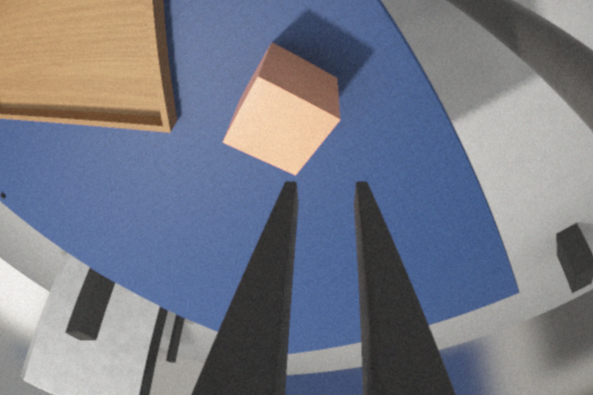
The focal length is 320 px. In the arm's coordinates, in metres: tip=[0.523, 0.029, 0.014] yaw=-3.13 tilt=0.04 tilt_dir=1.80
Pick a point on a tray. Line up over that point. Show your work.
Tray: at (74, 17)
Where the gripper would land: (325, 113)
Error right in the image ≈ -0.174 m
Error up in the image ≈ 0.061 m
Image right, in the arm's axes = (cos(yaw), sin(yaw)) = (cos(-3.13), sin(-3.13)) = (-1.000, -0.012)
Image up, in the arm's axes = (-sin(yaw), cos(yaw)) = (0.012, -1.000)
Move = error right * image right + error up * image up = -0.174 * (-1.000, -0.012) + 0.061 * (0.012, -1.000) = (0.175, -0.059) m
Goal = tip + move = (0.523, 0.029) + (0.175, -0.059) = (0.698, -0.030) m
Length of the move = sqrt(0.175^2 + (-0.059)^2) = 0.185 m
Already lined up (within 0.02 m)? 0.185 >= 0.02, so no
